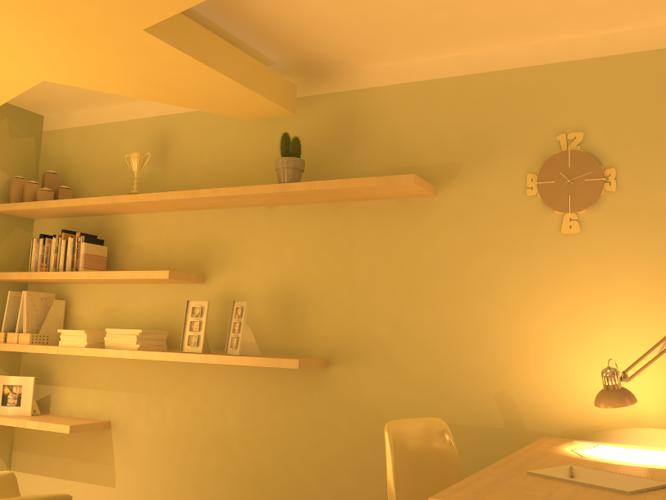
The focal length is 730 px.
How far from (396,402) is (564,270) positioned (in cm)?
94

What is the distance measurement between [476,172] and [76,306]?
96.4 inches

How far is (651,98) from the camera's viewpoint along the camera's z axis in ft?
9.80

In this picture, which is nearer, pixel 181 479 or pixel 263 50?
pixel 263 50

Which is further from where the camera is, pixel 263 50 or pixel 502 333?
pixel 263 50

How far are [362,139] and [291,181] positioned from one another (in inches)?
16.5

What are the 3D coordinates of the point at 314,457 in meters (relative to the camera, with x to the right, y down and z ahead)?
(-0.09, 0.98, 3.45)

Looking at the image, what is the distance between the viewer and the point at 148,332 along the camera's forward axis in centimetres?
371

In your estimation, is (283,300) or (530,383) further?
(283,300)

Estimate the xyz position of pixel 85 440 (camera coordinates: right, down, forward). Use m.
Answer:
(-1.39, 1.07, 4.08)

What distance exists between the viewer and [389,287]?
339cm

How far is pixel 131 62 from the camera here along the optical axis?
2944 millimetres

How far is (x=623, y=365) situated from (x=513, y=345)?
44 cm

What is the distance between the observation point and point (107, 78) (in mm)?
3137

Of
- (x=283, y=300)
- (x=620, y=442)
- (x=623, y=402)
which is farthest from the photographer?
(x=283, y=300)

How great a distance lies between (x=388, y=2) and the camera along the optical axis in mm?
2880

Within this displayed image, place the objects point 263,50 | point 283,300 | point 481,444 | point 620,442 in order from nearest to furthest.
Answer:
point 620,442 → point 481,444 → point 263,50 → point 283,300

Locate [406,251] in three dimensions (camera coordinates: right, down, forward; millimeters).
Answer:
(340, 7, 3376)

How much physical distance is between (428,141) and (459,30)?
52 cm

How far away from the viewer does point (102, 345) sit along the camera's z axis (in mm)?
3915

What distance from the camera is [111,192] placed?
4.24m

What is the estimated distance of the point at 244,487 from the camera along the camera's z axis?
11.8 feet

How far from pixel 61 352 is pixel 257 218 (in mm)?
1272
